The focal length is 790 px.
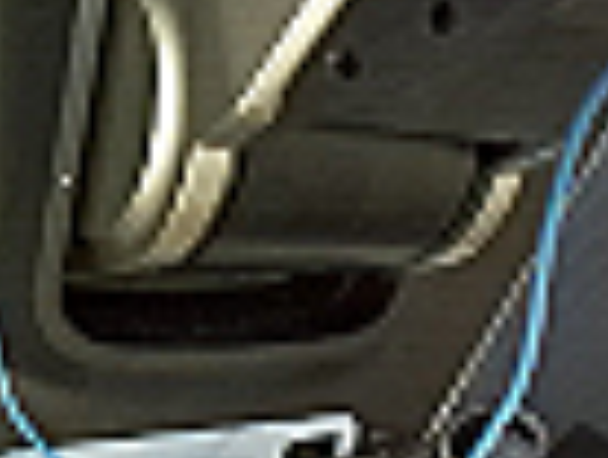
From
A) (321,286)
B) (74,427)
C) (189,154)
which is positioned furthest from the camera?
(321,286)

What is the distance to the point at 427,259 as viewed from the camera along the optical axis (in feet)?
1.202

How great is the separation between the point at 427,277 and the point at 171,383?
172 millimetres

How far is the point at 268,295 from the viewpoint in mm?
423

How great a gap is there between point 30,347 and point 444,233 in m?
0.183

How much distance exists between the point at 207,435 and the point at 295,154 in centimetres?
17.7

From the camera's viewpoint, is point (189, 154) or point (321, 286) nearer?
point (189, 154)

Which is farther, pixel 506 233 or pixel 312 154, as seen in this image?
pixel 506 233

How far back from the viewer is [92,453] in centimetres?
35.5

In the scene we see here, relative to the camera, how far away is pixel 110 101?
11.43 inches

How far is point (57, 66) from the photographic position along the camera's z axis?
0.289 m

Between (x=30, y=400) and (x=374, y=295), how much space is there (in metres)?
0.191

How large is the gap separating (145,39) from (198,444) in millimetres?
211

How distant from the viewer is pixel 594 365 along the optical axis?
1.358m

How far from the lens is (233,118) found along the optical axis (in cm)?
25.6

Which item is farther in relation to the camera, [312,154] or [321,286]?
[321,286]

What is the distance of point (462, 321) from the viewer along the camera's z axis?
509mm

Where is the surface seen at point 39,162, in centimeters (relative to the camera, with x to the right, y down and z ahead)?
(-10.2, -2.6, 29.6)

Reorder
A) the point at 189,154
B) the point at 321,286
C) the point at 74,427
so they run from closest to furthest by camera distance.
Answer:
1. the point at 189,154
2. the point at 74,427
3. the point at 321,286

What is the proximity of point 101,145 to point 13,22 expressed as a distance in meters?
0.061

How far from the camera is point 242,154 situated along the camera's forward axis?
271 millimetres

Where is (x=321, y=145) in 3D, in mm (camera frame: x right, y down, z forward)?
(5, -30, 292)

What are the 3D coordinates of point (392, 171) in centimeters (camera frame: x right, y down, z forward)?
(3.2, -2.2, 31.8)
